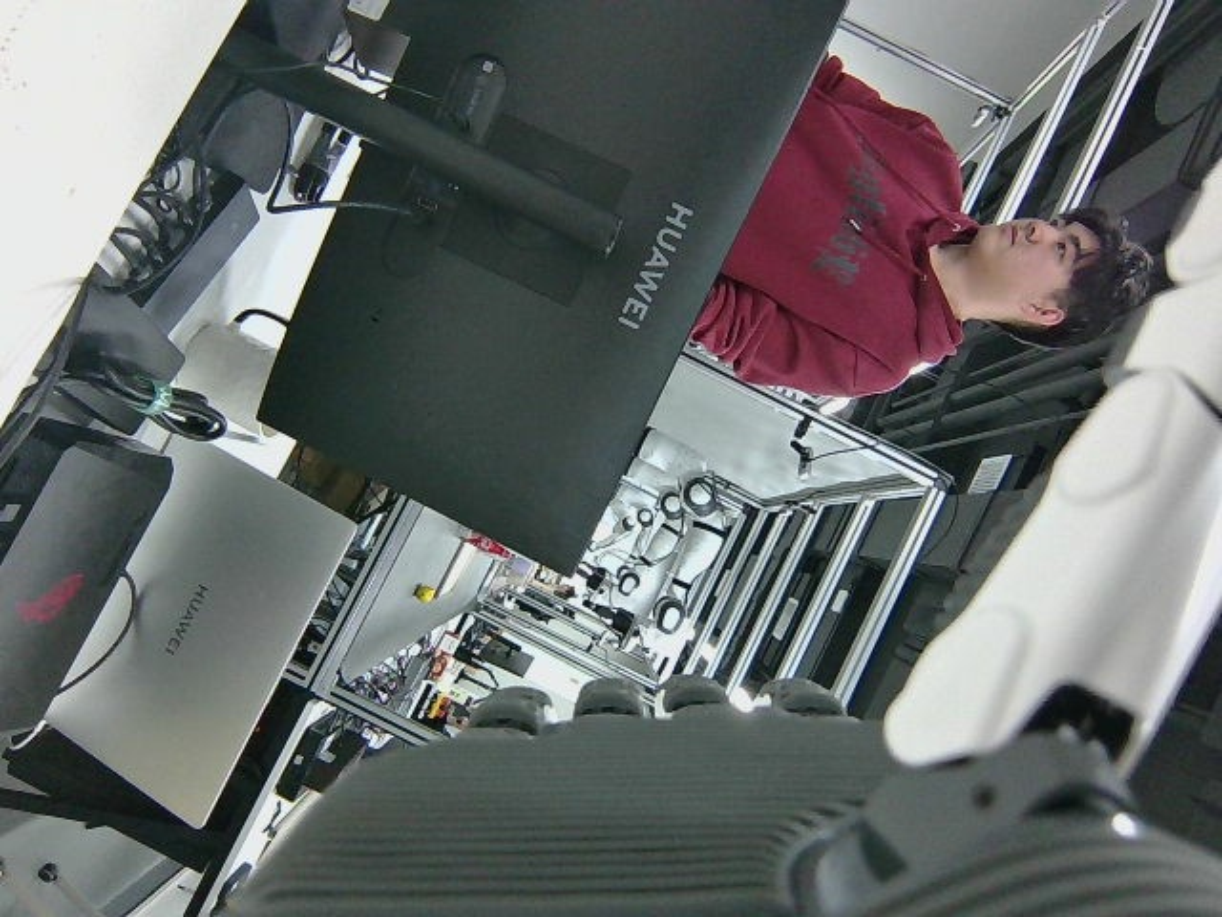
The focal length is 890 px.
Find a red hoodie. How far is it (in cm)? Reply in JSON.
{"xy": [825, 304], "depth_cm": 145.2}
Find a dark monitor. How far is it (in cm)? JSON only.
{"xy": [478, 362], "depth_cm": 74.4}
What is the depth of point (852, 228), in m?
1.429
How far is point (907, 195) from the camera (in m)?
1.448
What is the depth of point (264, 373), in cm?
83.6
